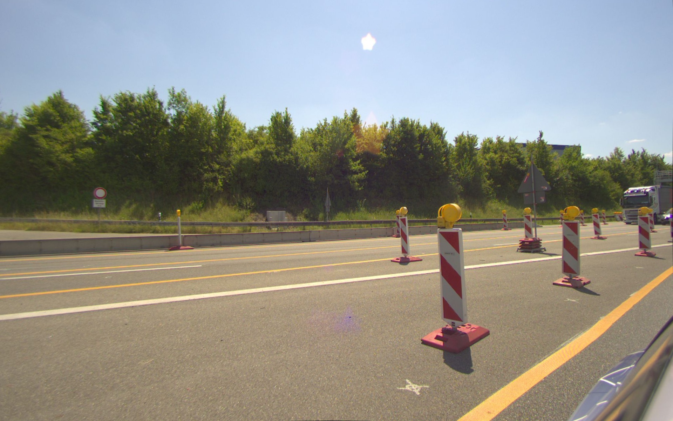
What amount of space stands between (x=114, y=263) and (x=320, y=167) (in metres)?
25.7

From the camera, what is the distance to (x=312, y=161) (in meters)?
34.2

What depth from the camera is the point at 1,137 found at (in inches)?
1250

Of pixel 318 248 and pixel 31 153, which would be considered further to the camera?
pixel 31 153

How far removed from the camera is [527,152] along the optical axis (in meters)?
58.2

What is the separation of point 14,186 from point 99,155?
7006mm

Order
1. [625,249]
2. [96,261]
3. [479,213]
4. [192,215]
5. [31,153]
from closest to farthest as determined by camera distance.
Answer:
1. [96,261]
2. [625,249]
3. [192,215]
4. [31,153]
5. [479,213]

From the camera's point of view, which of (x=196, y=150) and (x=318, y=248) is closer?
(x=318, y=248)

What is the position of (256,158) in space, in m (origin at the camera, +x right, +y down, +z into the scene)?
(-6.92, -4.24, 32.06)

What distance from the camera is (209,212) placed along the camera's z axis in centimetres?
2845

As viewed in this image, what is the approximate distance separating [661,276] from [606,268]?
3.24 feet

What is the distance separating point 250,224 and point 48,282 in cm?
1788

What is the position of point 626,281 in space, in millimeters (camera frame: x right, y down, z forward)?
(5987, 1477, 7077)

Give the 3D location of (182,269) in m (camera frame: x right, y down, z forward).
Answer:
(-3.67, 1.50, 8.55)

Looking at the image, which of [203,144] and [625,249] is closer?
[625,249]

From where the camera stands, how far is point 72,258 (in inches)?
423

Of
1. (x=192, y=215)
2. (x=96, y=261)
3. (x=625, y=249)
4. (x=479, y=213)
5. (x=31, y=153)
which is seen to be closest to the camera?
(x=96, y=261)

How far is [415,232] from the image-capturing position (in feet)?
72.6

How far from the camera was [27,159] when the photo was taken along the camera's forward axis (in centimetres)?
2959

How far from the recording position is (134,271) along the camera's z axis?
8.22 m

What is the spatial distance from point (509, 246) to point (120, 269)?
13.2 metres

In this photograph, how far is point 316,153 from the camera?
33.9 m

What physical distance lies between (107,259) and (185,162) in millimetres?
24409
